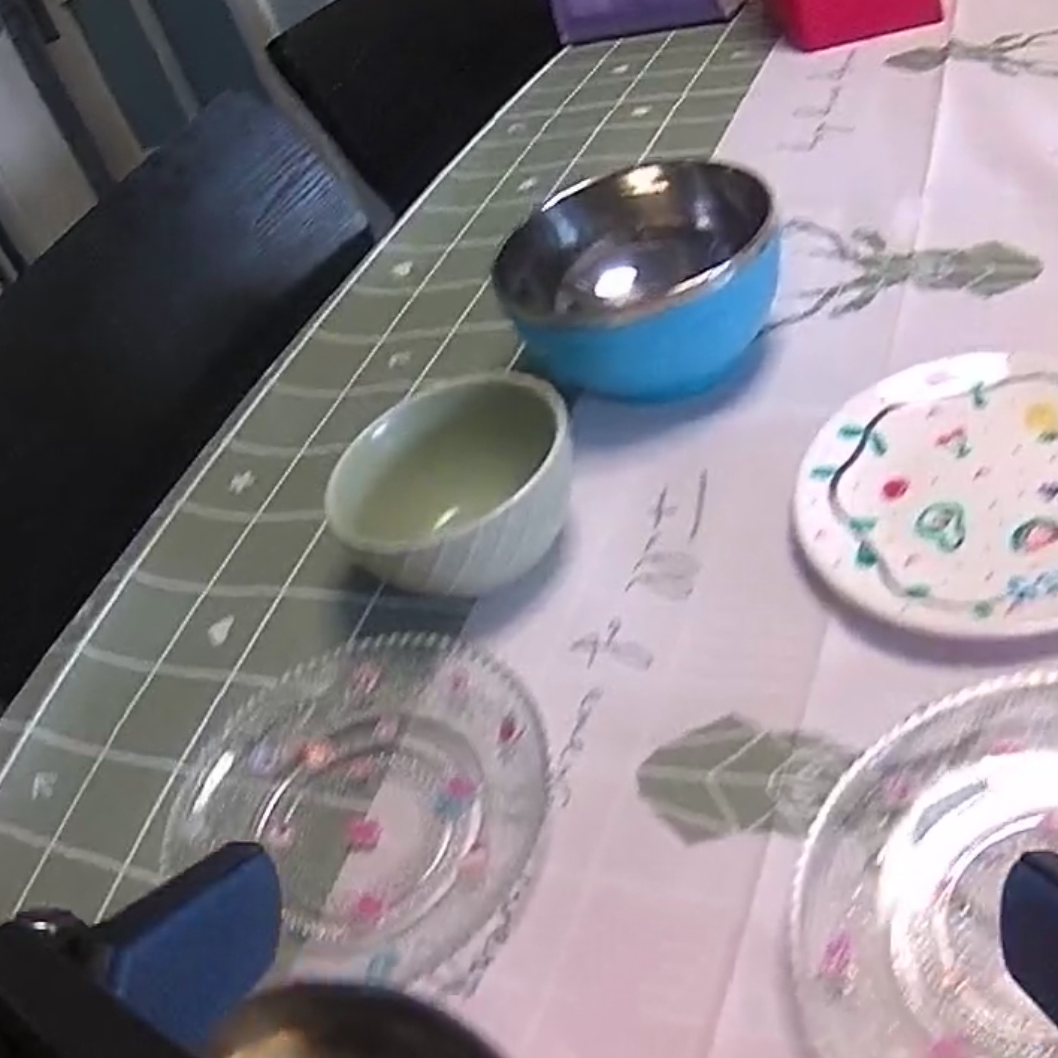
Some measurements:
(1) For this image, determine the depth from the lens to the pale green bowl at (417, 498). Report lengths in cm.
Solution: Seen from the camera, the pale green bowl at (417, 498) lies at a depth of 45.4 cm.
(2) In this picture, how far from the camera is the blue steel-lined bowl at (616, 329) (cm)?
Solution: The range from the camera to the blue steel-lined bowl at (616, 329) is 43.0 cm.
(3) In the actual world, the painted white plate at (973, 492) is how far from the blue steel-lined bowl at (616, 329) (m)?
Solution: In the real scene, the painted white plate at (973, 492) and the blue steel-lined bowl at (616, 329) are separated by 0.151 m, point to point.
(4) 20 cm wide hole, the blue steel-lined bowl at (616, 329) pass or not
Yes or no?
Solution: Yes
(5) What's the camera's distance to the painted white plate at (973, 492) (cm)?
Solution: From the viewpoint of this photo, the painted white plate at (973, 492) is 39.5 cm away.
